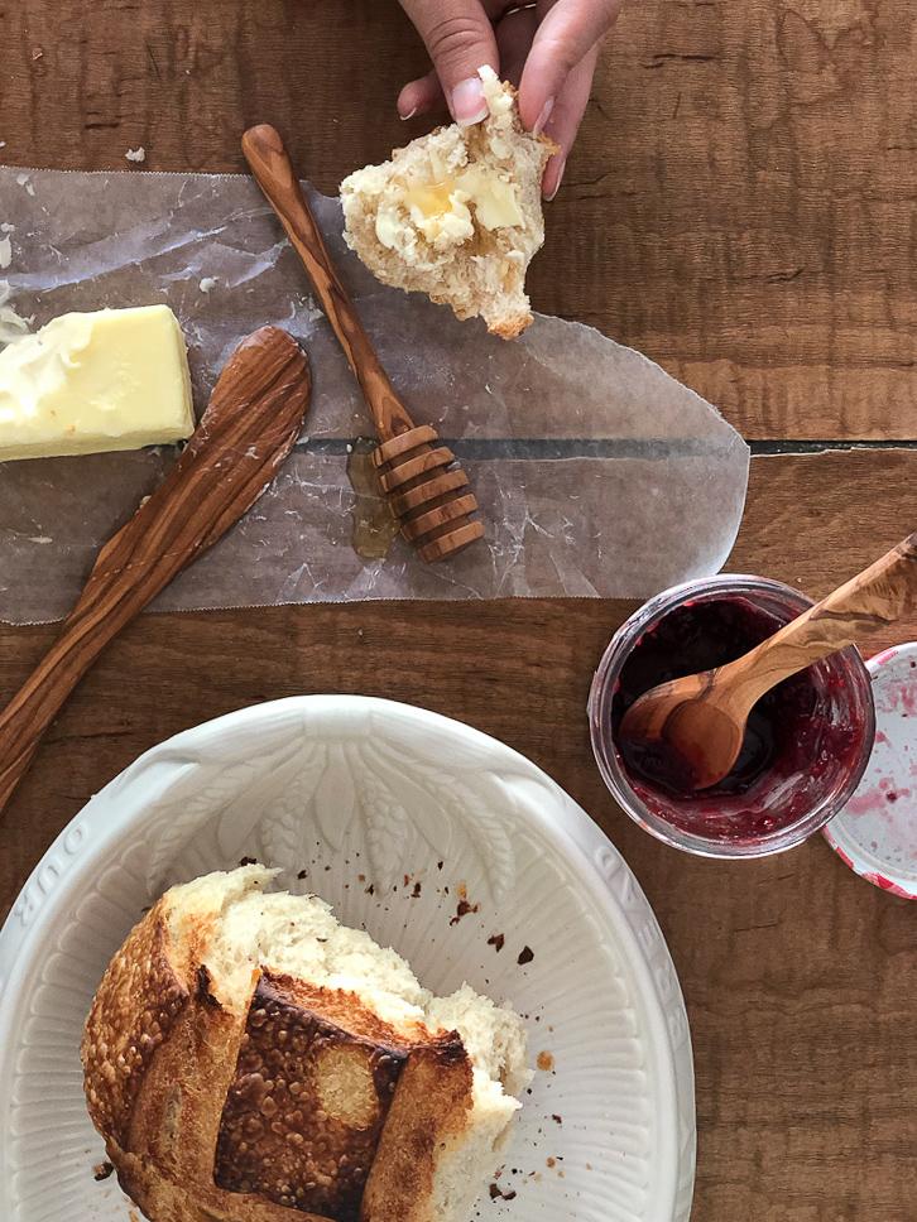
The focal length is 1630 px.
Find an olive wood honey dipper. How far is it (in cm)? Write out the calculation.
Position in the image: (402, 442)
Edges: (250, 128), (455, 552)
Apparent span = √((455 − 250)² + (552 − 128)²) = 471 px
Actual span ≈ 14.6 cm
Depth = focal length × actual span ÷ apparent span = 1630 × 14.6 ÷ 471 = 50.5 cm
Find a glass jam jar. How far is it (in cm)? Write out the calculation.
Position in the image: (778, 735)
Edges: (642, 609), (821, 826)
Apparent span = √((821 − 642)² + (826 − 609)²) = 281 px
Actual span ≈ 8.2 cm
Depth = focal length × actual span ÷ apparent span = 1630 × 8.2 ÷ 281 = 47.6 cm
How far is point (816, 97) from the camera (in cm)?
52.0
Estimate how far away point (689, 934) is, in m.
0.52
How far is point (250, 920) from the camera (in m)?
0.47
